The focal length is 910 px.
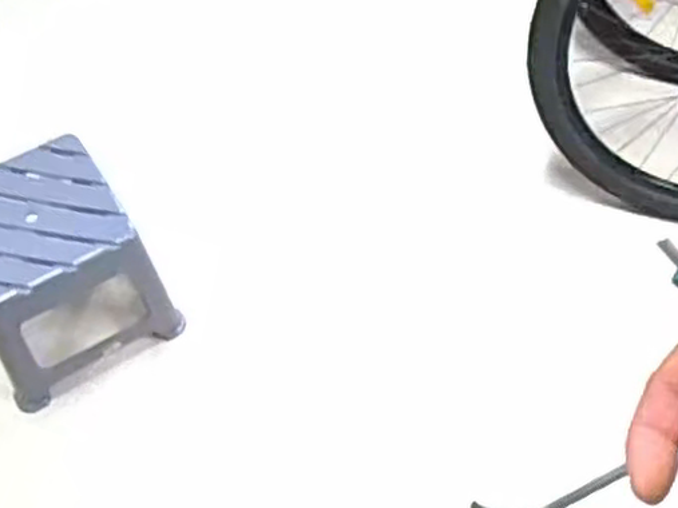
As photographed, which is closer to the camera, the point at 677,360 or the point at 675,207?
the point at 677,360

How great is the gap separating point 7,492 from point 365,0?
139.6 cm

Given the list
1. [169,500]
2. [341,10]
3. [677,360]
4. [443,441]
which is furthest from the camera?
[341,10]

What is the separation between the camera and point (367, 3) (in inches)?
84.94

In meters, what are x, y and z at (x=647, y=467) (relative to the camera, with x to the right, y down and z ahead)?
(0.119, 0.082, 0.352)

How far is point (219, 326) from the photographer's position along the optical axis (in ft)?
5.20

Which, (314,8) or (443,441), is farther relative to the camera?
(314,8)

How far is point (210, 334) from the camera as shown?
155.9 centimetres

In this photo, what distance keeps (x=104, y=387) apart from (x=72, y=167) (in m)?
0.36

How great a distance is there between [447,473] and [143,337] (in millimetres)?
557

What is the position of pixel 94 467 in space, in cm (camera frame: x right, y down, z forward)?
(-37.8, 33.0, 138.9)

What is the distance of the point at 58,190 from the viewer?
130.7 cm

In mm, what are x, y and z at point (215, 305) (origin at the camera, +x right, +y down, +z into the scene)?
(-221, 92, 1619)

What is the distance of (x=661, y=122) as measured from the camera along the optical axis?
5.103 ft

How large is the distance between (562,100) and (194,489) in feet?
2.86

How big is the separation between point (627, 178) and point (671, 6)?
42.7 centimetres

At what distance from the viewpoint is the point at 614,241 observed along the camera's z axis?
1.61 metres

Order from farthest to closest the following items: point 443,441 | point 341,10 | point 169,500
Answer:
1. point 341,10
2. point 443,441
3. point 169,500

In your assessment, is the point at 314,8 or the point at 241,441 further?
the point at 314,8

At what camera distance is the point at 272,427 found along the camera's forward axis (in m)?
1.52

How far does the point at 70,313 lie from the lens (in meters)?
1.47

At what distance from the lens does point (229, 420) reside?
1510 mm

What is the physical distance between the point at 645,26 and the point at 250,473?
1.13 m
